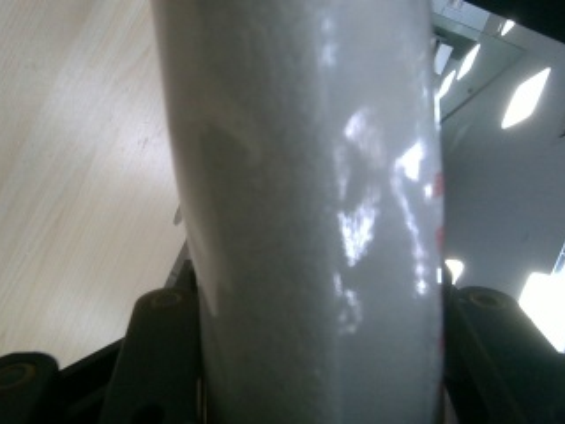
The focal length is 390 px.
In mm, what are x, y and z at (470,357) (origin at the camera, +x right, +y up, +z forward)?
(31, -24, 64)

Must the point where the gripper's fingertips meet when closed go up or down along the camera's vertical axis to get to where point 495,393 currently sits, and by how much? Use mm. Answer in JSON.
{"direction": "down", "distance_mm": 20}

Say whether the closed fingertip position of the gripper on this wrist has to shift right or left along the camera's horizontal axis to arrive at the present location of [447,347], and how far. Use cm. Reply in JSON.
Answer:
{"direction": "right", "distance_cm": 2.6}

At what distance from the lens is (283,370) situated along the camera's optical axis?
6.0 centimetres

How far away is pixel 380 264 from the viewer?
0.061 metres

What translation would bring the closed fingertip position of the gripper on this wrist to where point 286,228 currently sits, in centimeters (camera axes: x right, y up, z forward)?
(-0.4, 0.4, -5.6)

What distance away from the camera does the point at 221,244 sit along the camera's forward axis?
6.0cm

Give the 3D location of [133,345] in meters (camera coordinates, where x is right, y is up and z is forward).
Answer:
(-0.025, -0.022, 0.064)

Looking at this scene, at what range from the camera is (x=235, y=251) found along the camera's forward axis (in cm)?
5.9

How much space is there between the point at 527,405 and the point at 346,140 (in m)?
0.044

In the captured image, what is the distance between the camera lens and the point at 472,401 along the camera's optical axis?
0.063 m

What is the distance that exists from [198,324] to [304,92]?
45 millimetres

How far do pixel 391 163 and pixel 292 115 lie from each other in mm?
18

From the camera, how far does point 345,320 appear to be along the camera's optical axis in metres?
0.060

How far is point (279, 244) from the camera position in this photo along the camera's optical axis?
57mm

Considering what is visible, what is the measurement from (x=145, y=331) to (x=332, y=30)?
0.188 ft

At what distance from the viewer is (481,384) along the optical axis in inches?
2.35

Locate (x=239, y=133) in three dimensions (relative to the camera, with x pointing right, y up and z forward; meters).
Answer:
(-0.006, 0.011, 0.055)

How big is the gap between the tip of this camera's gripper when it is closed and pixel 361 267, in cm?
5.4

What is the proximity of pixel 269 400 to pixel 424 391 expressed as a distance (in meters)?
0.027

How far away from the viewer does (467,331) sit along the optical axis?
0.223ft

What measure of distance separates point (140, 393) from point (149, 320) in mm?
17
